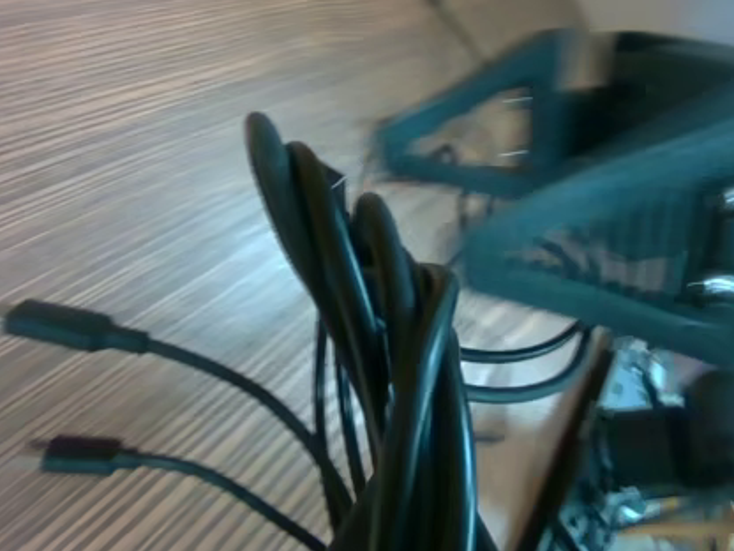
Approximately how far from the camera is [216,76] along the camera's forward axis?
33.0 cm

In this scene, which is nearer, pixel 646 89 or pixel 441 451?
pixel 441 451

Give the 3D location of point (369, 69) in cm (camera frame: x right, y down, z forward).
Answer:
(0.3, -15.0, 42.3)

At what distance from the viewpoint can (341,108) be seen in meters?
0.39

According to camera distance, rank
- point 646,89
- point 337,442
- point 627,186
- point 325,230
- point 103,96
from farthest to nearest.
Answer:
point 337,442 → point 103,96 → point 646,89 → point 627,186 → point 325,230

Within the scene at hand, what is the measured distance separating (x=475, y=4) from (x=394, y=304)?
1.832 ft

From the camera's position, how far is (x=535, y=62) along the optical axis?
0.637 feet

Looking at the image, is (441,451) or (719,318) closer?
(441,451)

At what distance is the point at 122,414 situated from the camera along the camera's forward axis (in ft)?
0.81

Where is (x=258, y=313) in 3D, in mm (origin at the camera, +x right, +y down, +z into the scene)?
(-55, 20, 304)

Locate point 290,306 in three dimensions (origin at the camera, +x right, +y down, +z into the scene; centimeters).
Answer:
(-4.1, 1.7, 31.9)

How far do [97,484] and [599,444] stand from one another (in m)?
0.35

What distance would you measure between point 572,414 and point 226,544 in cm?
32.1

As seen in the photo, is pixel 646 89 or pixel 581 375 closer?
pixel 646 89

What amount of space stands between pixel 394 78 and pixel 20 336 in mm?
312

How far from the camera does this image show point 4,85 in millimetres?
256

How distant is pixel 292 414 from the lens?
299 millimetres

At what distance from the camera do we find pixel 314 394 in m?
0.31

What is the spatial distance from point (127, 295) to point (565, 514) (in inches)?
12.42

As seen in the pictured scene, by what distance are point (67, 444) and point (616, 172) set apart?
0.22 metres

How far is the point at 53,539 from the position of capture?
220 mm

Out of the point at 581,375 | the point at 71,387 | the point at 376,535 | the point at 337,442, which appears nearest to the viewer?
the point at 376,535

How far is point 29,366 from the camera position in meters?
0.23
